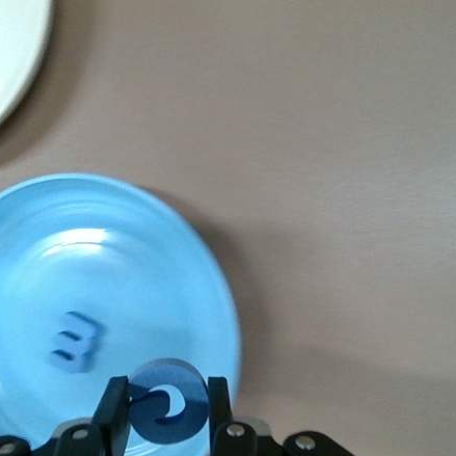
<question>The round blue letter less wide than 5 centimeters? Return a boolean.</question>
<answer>true</answer>
